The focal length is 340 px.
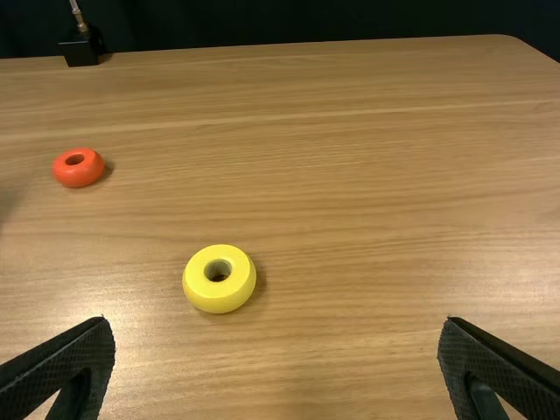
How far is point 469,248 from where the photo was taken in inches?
10.24

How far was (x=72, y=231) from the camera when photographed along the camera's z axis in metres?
0.279

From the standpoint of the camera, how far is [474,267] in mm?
248

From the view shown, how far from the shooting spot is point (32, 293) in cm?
23.8

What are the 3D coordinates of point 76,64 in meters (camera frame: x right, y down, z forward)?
(-0.302, -0.225, 0.512)

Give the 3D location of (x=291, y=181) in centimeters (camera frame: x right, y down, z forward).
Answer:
(1.6, -2.8, 31.8)

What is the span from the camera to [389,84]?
1.492 ft

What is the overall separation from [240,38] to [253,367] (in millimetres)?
592

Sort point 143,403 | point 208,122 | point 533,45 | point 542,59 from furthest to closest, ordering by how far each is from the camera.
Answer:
1. point 533,45
2. point 542,59
3. point 208,122
4. point 143,403

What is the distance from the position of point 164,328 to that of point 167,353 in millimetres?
17

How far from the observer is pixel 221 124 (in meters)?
0.390

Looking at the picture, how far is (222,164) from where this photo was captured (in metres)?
0.338

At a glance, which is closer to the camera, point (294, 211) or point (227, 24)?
point (294, 211)

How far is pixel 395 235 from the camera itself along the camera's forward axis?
0.270 meters

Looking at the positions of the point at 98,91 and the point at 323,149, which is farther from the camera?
the point at 98,91

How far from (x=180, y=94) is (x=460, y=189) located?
1.146 feet

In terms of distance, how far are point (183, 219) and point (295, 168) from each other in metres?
0.117

